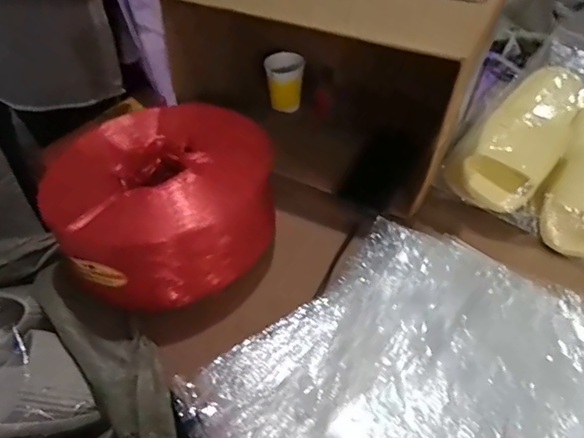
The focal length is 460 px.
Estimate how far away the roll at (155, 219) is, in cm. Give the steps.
Opposite edges: (38, 205), (273, 207)
Actual size ≈ 30.8 cm
Size in pixels = √((273 - 38)² + (207 - 205)²) = 235 px
Depth = focal length · actual size / size in pixels = 460 · 30.8 / 235 = 60.3 cm
